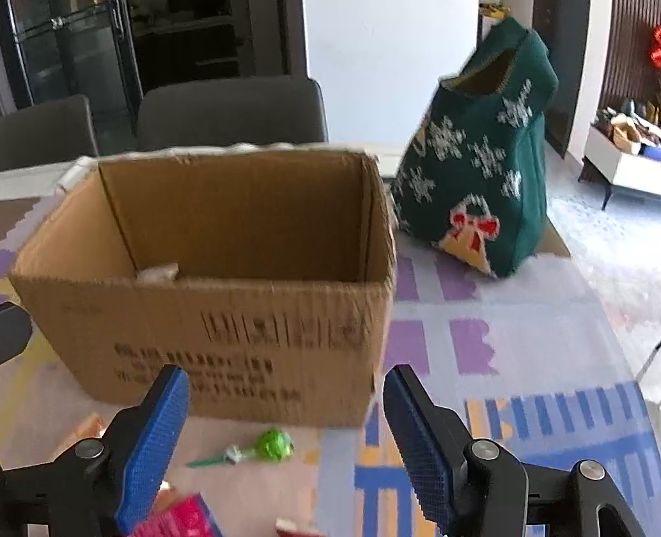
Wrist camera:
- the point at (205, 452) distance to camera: 10.1 inches.
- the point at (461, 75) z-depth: 13.2 inches.
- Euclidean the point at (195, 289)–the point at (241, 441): 5.8 inches.
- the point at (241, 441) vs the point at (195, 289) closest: The point at (195, 289).
